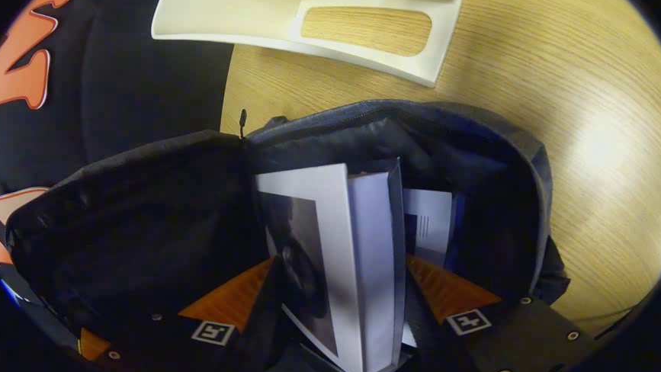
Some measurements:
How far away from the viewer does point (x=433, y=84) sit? 158 mm
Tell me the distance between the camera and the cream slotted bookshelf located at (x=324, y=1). 204 mm
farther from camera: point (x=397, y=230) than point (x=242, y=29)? no
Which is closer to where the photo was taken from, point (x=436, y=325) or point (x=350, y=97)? point (x=436, y=325)
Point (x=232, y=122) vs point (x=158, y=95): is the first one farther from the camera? yes
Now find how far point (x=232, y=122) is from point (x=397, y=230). 477 mm
